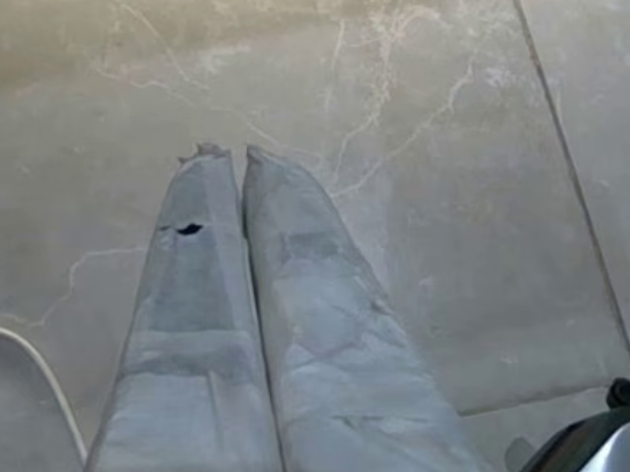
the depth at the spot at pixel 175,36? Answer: around 0.706 m
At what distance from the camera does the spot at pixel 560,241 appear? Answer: around 0.719 m
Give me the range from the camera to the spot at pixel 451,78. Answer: around 0.735 m
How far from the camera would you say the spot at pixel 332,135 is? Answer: around 0.708 m
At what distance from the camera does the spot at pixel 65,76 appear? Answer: around 0.684 m
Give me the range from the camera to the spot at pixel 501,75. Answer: around 0.742 m
